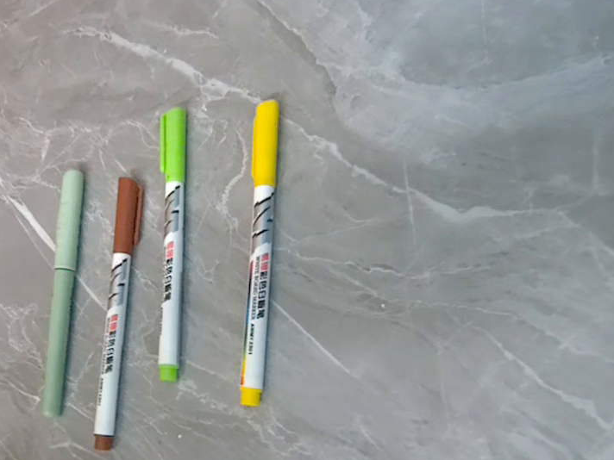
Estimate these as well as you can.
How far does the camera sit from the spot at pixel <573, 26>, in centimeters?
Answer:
approx. 27.6 cm
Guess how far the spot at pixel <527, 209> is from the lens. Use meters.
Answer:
approx. 0.260 m
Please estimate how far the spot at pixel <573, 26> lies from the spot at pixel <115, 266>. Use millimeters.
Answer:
approx. 234 mm
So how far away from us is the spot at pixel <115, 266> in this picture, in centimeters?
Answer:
approx. 30.9 cm
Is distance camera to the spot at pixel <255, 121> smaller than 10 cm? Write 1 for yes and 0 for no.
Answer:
0
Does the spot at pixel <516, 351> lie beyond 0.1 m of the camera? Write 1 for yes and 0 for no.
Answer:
1
